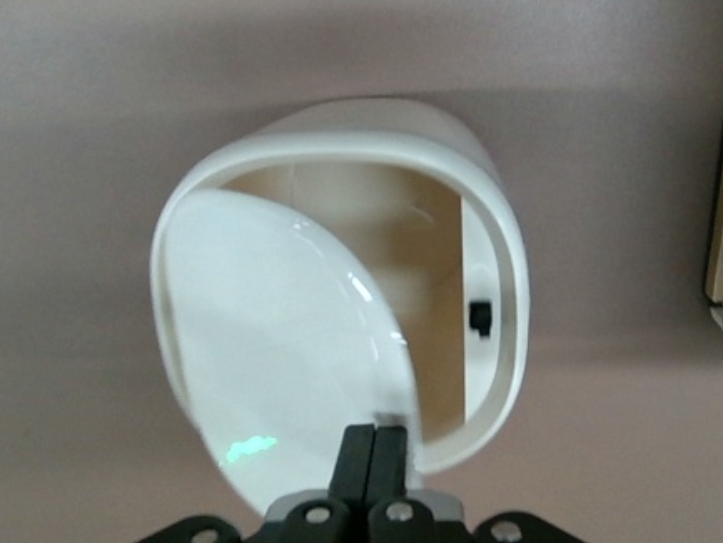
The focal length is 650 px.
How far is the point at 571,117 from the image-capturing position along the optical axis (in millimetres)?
319

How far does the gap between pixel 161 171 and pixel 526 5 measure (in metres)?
0.214

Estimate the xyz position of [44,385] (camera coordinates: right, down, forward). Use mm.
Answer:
(-197, 70, 427)

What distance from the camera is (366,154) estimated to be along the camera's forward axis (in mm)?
213

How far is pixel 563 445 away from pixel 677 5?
259 millimetres

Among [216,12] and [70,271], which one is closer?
[216,12]

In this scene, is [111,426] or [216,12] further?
[111,426]

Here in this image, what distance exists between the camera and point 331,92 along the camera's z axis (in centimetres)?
33.3

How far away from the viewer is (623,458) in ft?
1.287

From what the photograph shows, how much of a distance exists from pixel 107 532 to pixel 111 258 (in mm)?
203

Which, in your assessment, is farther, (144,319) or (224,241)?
(144,319)

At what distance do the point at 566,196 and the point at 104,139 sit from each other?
0.253 m

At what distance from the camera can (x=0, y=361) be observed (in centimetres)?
42.4

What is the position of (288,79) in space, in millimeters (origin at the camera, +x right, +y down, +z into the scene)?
(-38, -100, 333)

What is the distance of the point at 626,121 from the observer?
316 millimetres

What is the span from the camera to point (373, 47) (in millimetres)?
320

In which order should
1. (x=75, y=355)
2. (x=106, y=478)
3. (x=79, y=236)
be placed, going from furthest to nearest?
1. (x=106, y=478)
2. (x=75, y=355)
3. (x=79, y=236)

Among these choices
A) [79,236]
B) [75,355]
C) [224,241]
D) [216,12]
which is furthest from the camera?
[75,355]

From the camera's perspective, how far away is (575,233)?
34.2 cm

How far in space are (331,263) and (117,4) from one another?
25.2cm

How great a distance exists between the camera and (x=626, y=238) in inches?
13.36

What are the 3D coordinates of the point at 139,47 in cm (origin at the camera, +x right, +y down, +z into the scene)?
(-11.5, -11.7, 33.7)

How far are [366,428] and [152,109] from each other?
0.258m
